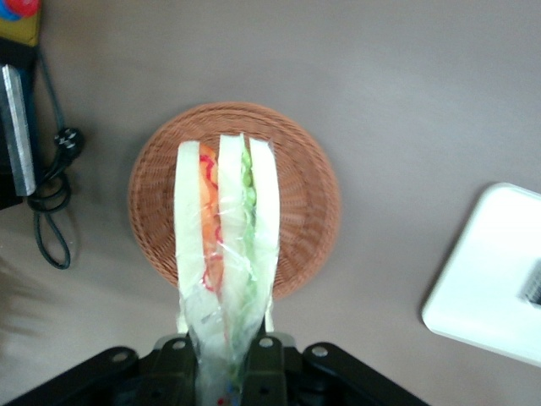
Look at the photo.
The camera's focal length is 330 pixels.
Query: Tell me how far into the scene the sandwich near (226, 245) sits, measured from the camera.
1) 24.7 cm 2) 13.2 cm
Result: 2)
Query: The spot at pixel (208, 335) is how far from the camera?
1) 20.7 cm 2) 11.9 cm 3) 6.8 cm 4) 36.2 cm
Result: 2)
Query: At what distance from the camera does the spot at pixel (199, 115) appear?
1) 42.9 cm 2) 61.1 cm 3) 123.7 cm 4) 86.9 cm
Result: 1)
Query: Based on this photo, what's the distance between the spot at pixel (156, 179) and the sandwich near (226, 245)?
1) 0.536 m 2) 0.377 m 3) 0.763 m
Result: 2)
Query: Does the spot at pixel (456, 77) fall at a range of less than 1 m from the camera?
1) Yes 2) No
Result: 1)
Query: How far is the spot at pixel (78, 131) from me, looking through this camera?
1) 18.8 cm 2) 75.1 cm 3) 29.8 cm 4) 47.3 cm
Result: 4)
